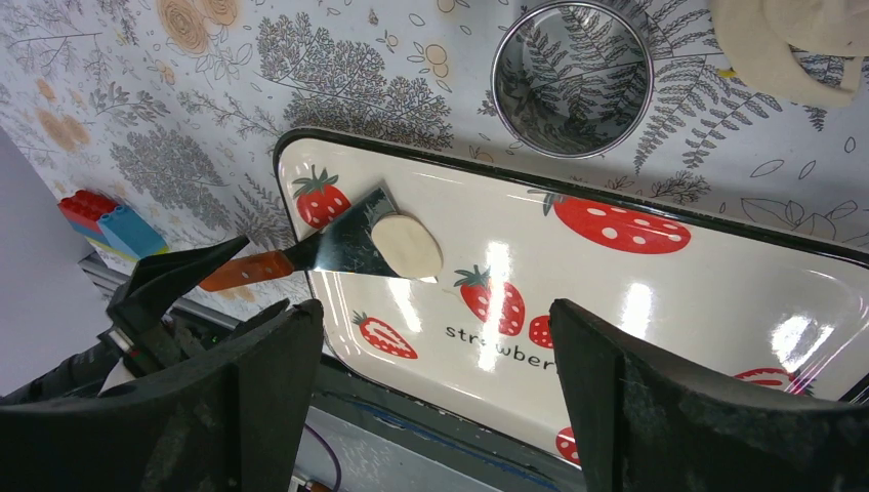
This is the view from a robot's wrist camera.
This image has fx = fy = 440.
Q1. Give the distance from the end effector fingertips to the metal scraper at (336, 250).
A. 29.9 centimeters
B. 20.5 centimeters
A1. B

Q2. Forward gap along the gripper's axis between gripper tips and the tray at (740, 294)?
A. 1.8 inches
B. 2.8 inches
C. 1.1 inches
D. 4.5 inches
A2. A

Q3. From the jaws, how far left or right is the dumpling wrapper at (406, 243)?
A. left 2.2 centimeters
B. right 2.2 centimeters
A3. A

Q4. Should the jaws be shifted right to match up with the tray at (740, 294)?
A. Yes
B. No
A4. A

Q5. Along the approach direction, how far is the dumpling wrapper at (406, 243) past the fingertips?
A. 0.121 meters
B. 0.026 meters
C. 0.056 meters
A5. A

